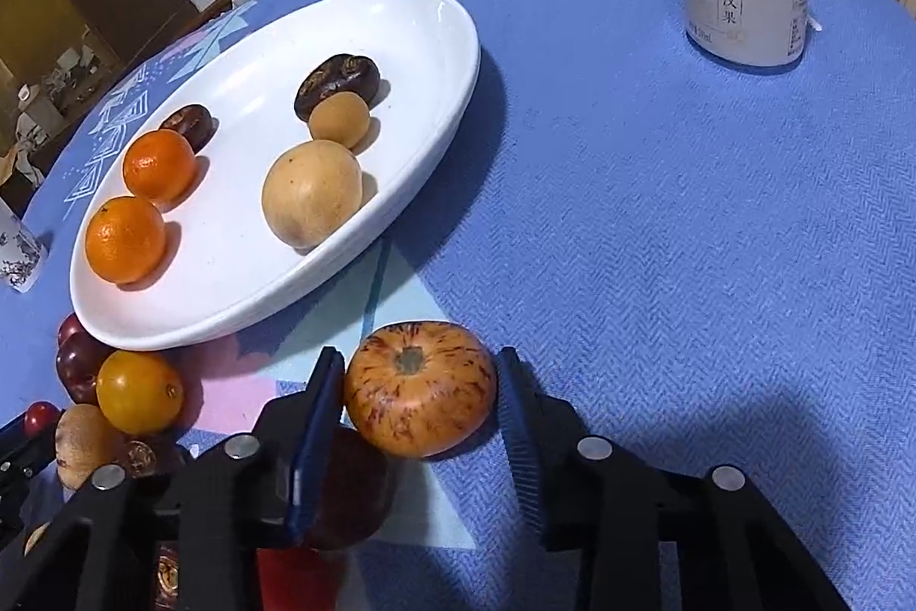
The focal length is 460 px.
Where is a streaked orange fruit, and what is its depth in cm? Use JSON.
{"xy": [418, 389], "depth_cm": 10.8}
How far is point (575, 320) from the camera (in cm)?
13.3
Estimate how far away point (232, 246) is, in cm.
20.5
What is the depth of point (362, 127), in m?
0.200
